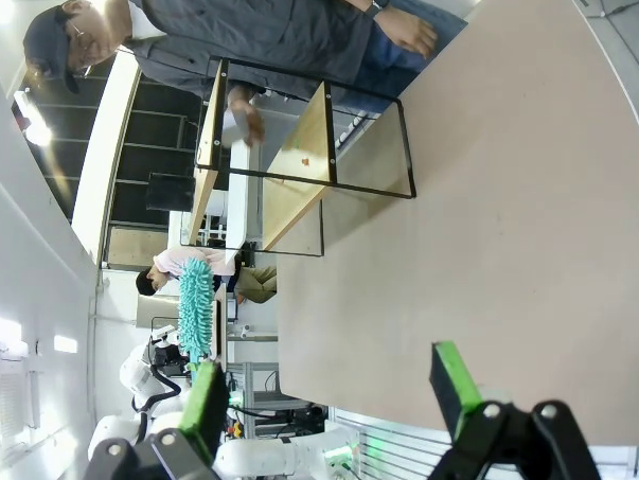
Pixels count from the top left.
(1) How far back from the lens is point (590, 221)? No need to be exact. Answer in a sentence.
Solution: From the viewpoint of this photo, point (590, 221) is 32 centimeters away.
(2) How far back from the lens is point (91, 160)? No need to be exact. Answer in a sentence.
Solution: From the viewpoint of this photo, point (91, 160) is 413 centimeters away.
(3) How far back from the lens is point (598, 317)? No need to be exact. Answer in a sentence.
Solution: From the viewpoint of this photo, point (598, 317) is 30 centimeters away.
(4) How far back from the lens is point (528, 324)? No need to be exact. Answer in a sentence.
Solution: From the viewpoint of this photo, point (528, 324) is 40 centimeters away.
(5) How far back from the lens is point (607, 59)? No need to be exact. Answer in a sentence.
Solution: From the viewpoint of this photo, point (607, 59) is 28 centimeters away.
